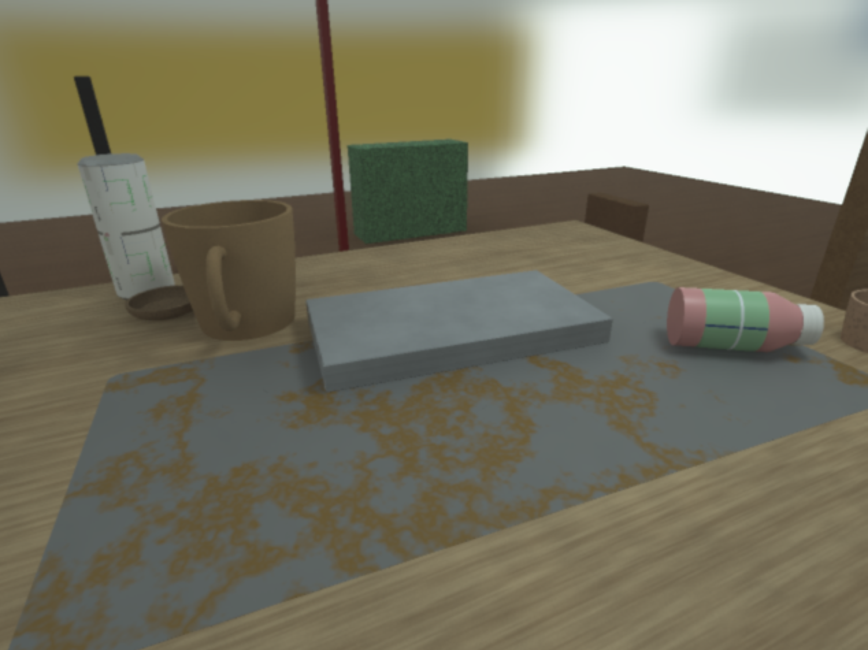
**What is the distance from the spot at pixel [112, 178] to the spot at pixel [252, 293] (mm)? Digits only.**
181

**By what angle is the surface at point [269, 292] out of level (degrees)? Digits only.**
83

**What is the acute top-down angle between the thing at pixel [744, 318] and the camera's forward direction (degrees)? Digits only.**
79

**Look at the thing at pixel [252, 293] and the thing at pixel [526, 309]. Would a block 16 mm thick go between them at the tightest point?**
Nope.

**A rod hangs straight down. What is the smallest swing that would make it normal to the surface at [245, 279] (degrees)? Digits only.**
84

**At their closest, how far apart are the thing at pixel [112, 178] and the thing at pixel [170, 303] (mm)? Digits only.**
5

